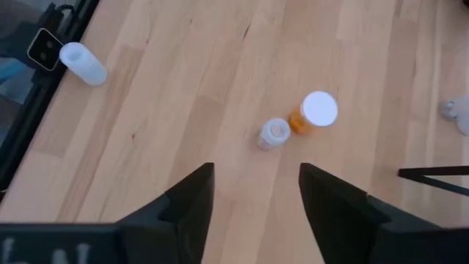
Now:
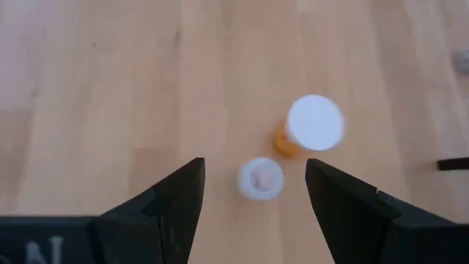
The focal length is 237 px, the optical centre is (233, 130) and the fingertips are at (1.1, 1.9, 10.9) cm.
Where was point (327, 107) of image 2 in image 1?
[330, 100]
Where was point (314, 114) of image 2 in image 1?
[320, 103]
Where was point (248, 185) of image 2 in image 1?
[267, 131]
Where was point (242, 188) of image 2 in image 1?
[262, 134]
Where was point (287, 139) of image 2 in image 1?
[299, 115]
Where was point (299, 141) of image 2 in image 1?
[306, 118]
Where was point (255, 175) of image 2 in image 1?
[273, 126]
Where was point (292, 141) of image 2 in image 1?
[302, 117]
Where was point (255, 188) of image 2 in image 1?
[272, 134]
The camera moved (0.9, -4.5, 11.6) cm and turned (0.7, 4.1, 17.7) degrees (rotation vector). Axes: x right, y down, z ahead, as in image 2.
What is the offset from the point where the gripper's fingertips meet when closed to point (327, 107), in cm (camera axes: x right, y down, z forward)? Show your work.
Match in image 1: (330, 100)
Lens distortion: small
With the camera's turn undone = (330, 100) rotated by (-0.7, -4.1, -17.7) degrees = (298, 79)
Shift in x = 298 - 327 = -29 px
Pixels from centre = 298 - 233 = 65 px
Depth = (focal length * move right - pixels from centre * move ahead) / shift = (237 * 0.9 - 65 * 11.6) / (-29) = (213.3 - 754) / (-29) = -540.7 / (-29) = 18.6 cm
Right of the camera = (x - centre x) * depth / focal length = (327 - 233) * 18.6 / 237 = 7.4 cm
Down from the camera = (y - centre y) * depth / focal length = (107 - 130) * 18.6 / 237 = -1.8 cm
Offset = (right, down, depth) - fingertips = (7.4, -1.8, 18.6) - (1.1, 1.9, 10.9) = (6.3, -3.7, 7.7) cm
Between the fingers? no
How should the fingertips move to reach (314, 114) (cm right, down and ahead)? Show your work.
Match in image 1: (320, 103)
Lens distortion: small
With the camera's turn undone = (320, 103) rotated by (-0.7, -4.1, -17.7) degrees = (290, 84)
Shift in y = 84 - 114 = -30 px
Pixels from centre = 84 - 130 = -46 px
Depth = (focal length * move down - pixels from centre * move ahead) / shift = (237 * (-4.5) - (-46) * 11.6) / (-30) = (-1066.5 - (-533.6)) / (-30) = -532.9 / (-30) = 17.8 cm
Right of the camera = (x - centre x) * depth / focal length = (314 - 233) * 17.8 / 237 = 6.1 cm
Down from the camera = (y - centre y) * depth / focal length = (114 - 130) * 17.8 / 237 = -1.2 cm
Offset = (right, down, depth) - fingertips = (6.1, -1.2, 17.8) - (1.1, 1.9, 10.9) = (5.0, -3.1, 6.9) cm
Between the fingers? no
